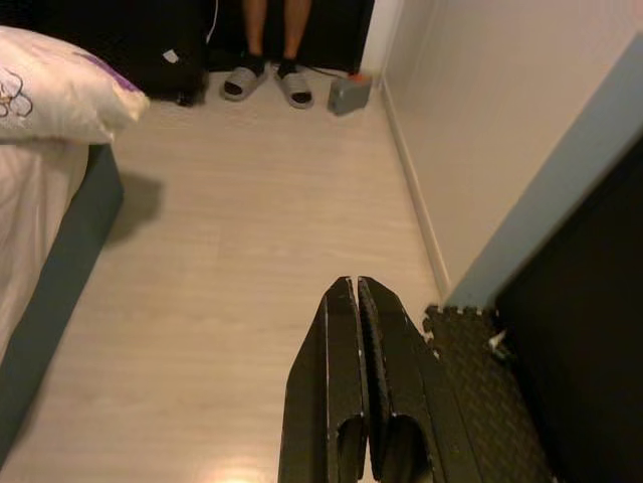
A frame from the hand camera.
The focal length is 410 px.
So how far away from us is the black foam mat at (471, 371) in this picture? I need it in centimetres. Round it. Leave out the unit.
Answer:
89
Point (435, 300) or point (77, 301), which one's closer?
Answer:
point (77, 301)
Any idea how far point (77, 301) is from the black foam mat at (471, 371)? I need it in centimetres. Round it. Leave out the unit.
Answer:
87
